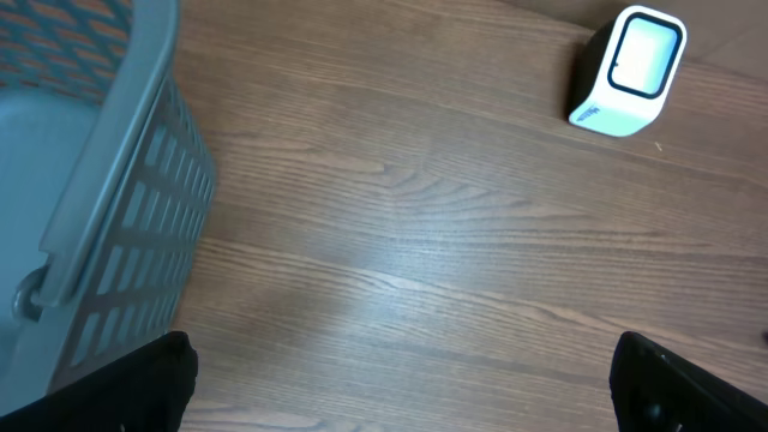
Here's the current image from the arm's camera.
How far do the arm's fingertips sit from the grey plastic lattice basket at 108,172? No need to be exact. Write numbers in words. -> fourteen centimetres
